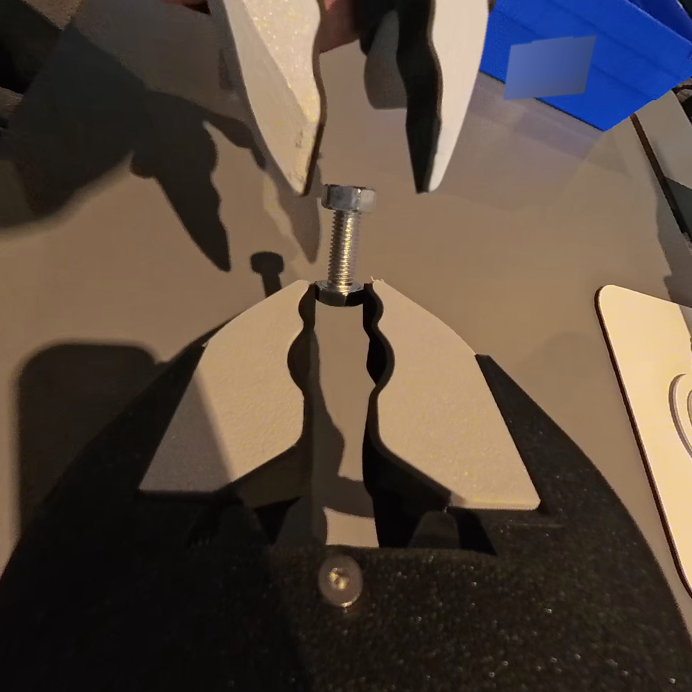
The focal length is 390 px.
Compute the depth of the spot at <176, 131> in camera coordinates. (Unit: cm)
20.5 cm
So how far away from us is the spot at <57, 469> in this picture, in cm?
14.1 cm
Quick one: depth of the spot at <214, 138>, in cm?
21.4 cm
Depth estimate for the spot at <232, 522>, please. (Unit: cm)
6.1 cm
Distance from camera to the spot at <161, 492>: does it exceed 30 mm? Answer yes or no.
yes
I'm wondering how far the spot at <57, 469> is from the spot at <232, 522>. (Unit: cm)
11.8 cm
